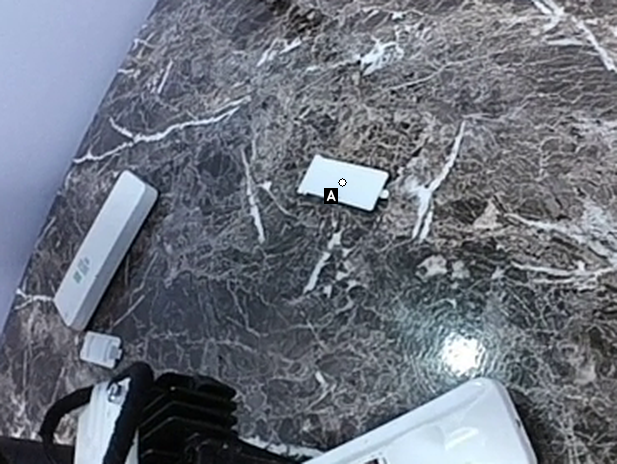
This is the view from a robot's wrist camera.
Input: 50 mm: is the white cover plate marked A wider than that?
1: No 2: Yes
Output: 1
